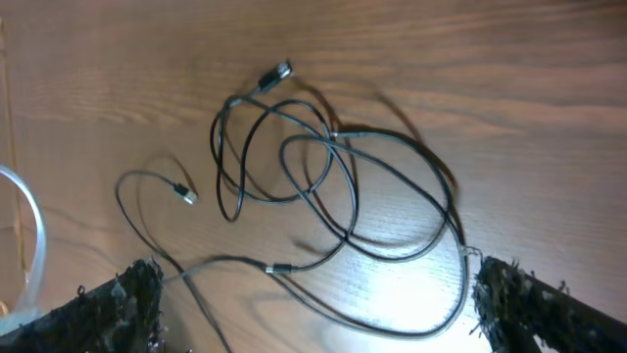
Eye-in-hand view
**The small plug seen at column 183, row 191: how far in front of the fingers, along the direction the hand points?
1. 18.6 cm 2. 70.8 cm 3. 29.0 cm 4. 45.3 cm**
3

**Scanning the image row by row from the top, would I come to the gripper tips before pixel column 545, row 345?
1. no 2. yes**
2

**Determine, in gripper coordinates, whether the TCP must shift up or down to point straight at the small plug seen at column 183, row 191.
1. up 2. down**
2

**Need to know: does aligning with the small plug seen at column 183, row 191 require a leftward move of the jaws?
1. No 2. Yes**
2

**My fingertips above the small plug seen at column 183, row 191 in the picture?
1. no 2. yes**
1

